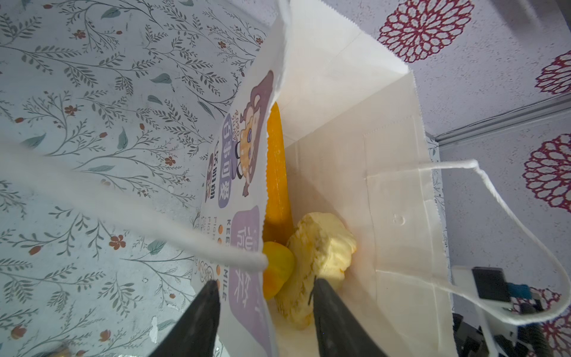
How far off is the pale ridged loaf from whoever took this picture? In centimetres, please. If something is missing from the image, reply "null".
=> 16 centimeters.
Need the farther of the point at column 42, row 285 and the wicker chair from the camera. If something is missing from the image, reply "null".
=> null
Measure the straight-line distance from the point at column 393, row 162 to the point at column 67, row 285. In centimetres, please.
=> 38 centimeters.
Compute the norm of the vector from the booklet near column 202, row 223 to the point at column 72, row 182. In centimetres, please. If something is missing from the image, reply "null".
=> null
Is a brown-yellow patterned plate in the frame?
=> No.
